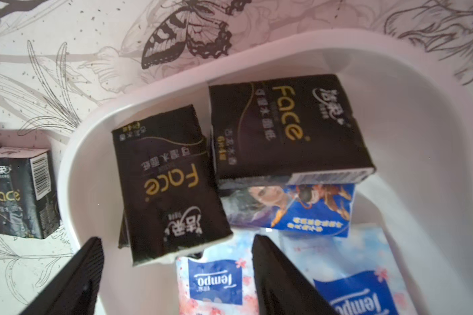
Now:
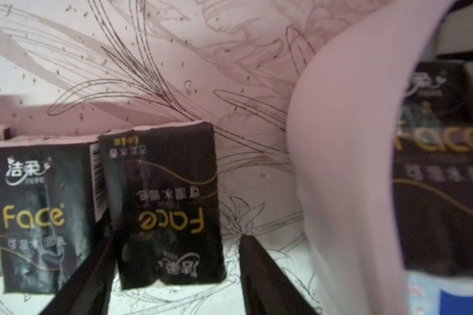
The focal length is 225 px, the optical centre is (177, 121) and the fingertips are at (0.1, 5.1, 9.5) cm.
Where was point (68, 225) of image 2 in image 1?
[22, 200]
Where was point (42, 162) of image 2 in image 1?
[7, 167]
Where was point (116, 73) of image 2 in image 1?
[52, 113]
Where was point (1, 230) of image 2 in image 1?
out of view
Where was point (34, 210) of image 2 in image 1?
[5, 191]
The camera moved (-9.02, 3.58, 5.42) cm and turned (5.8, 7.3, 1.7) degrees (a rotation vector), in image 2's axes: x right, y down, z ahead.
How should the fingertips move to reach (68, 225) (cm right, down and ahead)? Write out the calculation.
In image 1: (22, 200)
Lens distortion: small
With the camera's turn undone = (22, 200) rotated by (-5.8, -7.3, -1.7) degrees = (-30, 243)
Disparity in x = -30 - 68 = -98 px
Pixels from centre = -30 - 177 = -207 px
Depth = (focal length · move right - pixels from centre · move ahead) / disparity = (225 · (-9.02) - (-207) · 5.42) / (-98) = (-2029.5 - (-1121.94)) / (-98) = -907.56 / (-98) = 9.3 cm
Right of the camera ≈ -4.5 cm
Down from the camera ≈ 4.0 cm
From the fingertips = (right, down, depth) - fingertips = (-4.5, 4.0, 9.3) - (0.1, 5.1, 9.5) = (-4.6, -1.1, -0.2) cm
Is that point where the fingertips would close? maybe
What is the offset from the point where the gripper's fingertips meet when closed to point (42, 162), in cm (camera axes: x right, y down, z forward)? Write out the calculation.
In image 1: (7, 167)
Lens distortion: small
With the camera's turn undone = (7, 167) rotated by (-5.8, -7.3, -1.7) degrees = (-47, 205)
Disparity in x = -47 - 42 = -89 px
Pixels from centre = -47 - 177 = -224 px
Depth = (focal length · move right - pixels from centre · move ahead) / disparity = (225 · (-9.02) - (-224) · 5.42) / (-89) = (-2029.5 - (-1214.08)) / (-89) = -815.42 / (-89) = 9.2 cm
Right of the camera = (x - centre x) · depth / focal length = (42 - 177) · 9.2 / 225 = -5.5 cm
Down from the camera = (y - centre y) · depth / focal length = (162 - 121) · 9.2 / 225 = 1.7 cm
From the fingertips = (right, down, depth) - fingertips = (-5.5, 1.7, 9.2) - (0.1, 5.1, 9.5) = (-5.6, -3.4, -0.3) cm
Is that point where the fingertips would close? no
